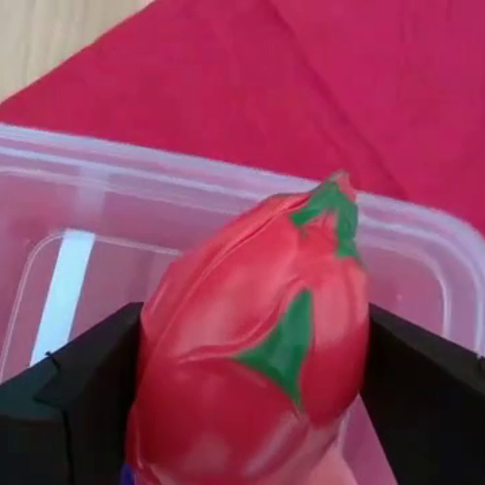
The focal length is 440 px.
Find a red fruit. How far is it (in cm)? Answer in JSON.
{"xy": [257, 329], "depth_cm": 7.7}
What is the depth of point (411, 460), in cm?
7.7
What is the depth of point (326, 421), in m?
0.082
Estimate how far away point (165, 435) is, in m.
0.080
